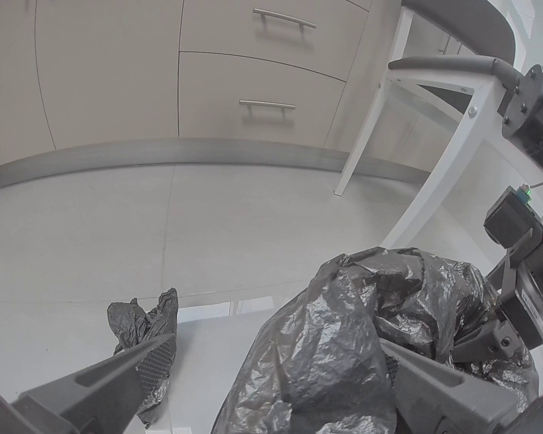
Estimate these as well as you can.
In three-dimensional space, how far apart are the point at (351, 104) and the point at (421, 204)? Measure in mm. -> 473 mm
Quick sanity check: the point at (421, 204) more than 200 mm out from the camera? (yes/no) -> yes
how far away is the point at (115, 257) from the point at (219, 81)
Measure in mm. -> 464 mm
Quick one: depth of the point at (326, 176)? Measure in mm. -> 760 mm
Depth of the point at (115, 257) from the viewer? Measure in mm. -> 321 mm
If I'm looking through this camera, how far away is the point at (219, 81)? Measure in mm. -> 444 mm
